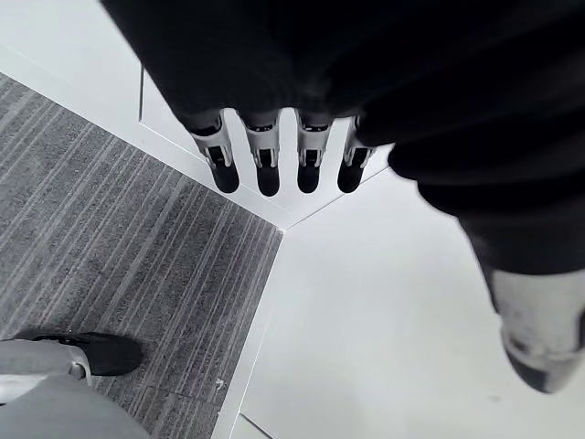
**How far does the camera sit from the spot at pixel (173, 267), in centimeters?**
59.3

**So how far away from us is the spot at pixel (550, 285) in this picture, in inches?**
3.6

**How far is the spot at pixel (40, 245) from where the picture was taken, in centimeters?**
49.4

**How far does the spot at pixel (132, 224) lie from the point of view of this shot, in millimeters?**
575

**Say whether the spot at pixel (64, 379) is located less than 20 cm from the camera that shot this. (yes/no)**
no

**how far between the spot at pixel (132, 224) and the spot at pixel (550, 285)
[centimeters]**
65.0

